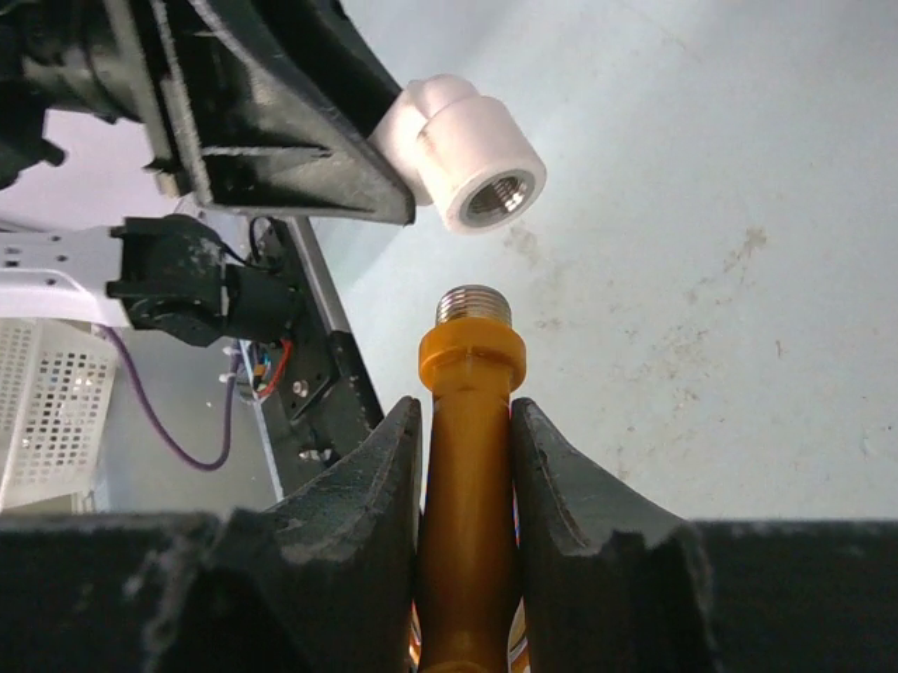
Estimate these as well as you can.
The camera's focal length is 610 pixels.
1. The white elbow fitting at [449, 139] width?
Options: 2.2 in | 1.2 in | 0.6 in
2.2 in
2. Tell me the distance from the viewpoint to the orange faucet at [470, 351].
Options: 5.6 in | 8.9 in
5.6 in
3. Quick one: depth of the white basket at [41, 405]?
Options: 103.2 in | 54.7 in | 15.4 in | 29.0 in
29.0 in
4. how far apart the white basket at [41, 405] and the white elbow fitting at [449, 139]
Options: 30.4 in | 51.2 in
30.4 in
